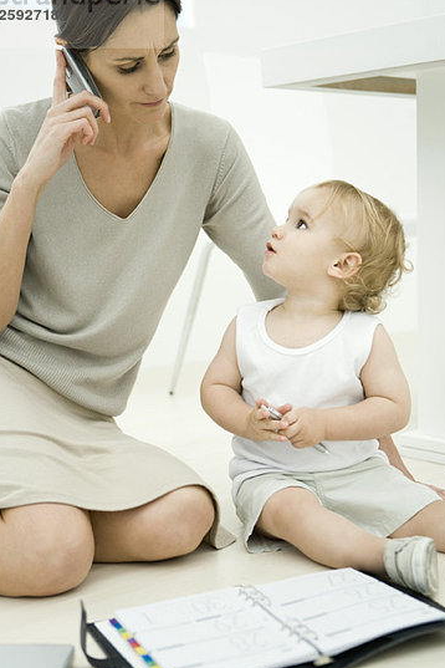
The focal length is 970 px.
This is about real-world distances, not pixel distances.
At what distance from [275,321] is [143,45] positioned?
1.40 feet

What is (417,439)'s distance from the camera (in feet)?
5.94

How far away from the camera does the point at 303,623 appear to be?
0.95 meters

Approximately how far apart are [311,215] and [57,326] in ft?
1.27

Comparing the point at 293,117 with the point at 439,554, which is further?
the point at 293,117

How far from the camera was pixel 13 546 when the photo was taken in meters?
1.12

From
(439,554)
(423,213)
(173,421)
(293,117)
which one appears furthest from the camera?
(293,117)

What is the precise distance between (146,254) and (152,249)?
0.01 m

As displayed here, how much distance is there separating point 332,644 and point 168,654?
0.16 meters

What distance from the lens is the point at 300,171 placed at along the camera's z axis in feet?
9.93

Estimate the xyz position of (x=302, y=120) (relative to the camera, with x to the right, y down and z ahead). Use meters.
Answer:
(0.25, -0.66, 3.02)

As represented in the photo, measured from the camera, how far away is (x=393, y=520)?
1284 millimetres

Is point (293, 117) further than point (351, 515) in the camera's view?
Yes

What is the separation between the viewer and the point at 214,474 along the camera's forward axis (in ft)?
5.64

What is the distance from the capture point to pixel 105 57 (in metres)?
1.23

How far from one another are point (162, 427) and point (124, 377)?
27.0 inches

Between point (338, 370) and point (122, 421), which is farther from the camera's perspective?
point (122, 421)

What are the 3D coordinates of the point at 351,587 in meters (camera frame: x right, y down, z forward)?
(0.14, 0.27, 1.06)

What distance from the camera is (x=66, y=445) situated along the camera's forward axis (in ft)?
4.19

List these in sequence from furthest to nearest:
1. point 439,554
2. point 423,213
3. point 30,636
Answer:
point 423,213
point 439,554
point 30,636

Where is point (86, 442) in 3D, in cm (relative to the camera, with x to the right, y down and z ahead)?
(-18, 15, 131)

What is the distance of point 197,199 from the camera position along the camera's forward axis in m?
1.43

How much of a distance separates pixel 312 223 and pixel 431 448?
0.60 m
